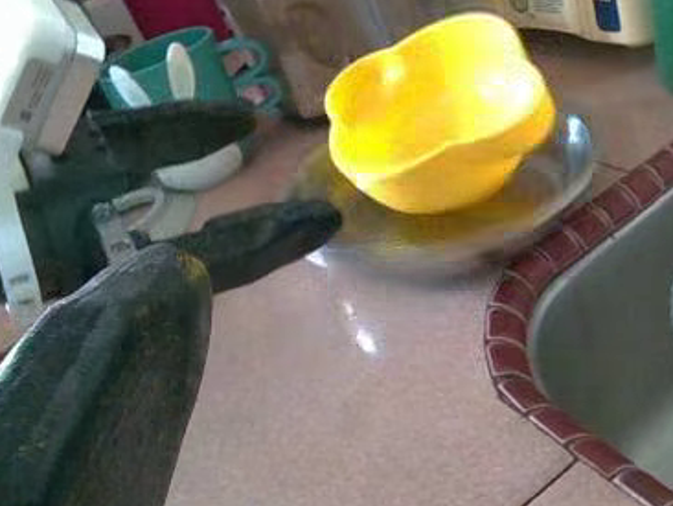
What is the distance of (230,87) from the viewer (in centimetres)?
49.5

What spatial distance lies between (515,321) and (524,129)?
84 millimetres

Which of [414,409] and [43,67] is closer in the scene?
[43,67]

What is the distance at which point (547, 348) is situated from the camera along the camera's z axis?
0.316 m

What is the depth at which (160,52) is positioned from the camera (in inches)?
20.75

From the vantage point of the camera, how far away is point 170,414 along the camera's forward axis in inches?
3.41

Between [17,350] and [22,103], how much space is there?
0.177 metres

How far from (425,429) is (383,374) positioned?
0.121ft

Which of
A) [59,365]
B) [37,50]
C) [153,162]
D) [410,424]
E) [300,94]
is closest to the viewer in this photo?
[59,365]

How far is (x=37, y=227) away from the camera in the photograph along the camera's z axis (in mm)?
249

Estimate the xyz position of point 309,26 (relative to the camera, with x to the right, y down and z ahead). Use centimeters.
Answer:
(-1.7, -15.0, 48.7)

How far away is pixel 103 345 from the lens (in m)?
0.072

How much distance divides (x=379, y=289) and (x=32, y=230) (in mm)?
159

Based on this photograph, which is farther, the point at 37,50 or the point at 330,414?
the point at 330,414

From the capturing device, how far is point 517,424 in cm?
25.8

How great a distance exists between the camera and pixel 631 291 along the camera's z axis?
357 mm

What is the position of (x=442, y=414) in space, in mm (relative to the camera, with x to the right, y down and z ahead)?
(40, 60, 275)

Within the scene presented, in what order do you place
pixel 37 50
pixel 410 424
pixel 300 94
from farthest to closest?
pixel 300 94 > pixel 410 424 > pixel 37 50

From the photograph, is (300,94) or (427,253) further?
(300,94)

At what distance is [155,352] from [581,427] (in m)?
0.207

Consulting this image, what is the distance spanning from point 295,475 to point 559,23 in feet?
1.087

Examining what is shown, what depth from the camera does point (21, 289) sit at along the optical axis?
248mm

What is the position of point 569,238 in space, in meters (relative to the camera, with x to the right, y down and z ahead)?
(0.108, -0.007, 0.337)
